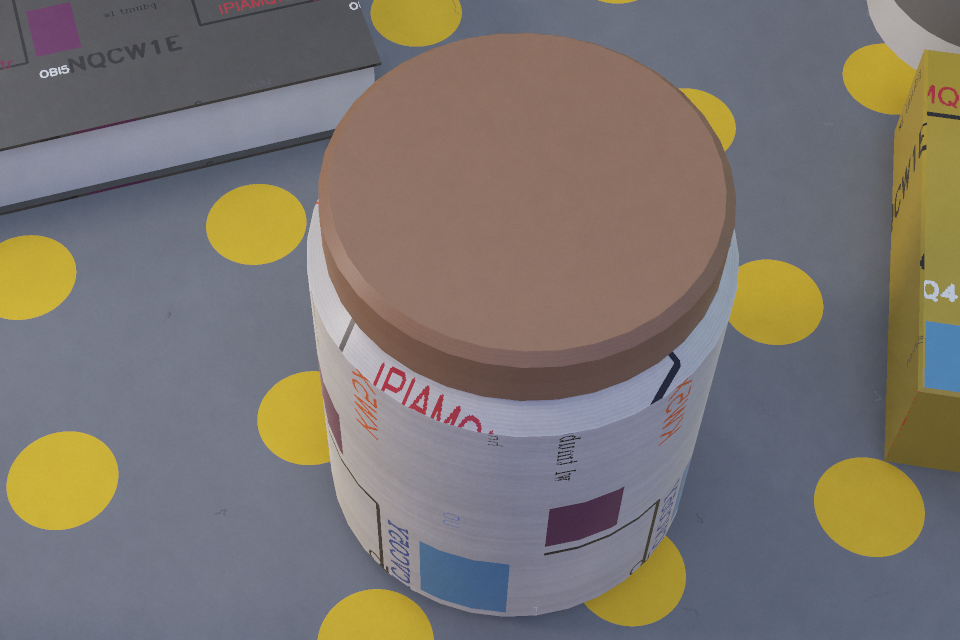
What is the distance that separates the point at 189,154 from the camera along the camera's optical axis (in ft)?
1.392

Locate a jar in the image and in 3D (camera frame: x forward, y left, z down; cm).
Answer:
(518, 316), at (27.8, -0.6, -0.1)

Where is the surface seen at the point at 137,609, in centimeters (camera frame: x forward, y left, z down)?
(36.1, 7.5, 6.3)

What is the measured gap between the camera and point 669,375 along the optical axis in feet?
0.962

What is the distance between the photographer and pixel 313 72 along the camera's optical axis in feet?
1.355

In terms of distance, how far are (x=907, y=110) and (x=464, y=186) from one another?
0.174m

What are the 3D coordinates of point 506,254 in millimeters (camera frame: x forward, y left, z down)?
(285, -5, -11)

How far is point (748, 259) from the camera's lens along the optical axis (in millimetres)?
415

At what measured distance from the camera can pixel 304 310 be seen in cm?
40.4

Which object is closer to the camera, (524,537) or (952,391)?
(524,537)

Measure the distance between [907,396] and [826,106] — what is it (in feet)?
0.347

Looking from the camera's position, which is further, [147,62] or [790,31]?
[790,31]

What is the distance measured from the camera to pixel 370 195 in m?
0.291

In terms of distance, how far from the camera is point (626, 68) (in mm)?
308

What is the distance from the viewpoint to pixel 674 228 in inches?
11.35

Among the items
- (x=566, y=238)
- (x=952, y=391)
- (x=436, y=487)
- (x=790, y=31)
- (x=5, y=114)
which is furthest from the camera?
(x=790, y=31)

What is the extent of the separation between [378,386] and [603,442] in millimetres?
41
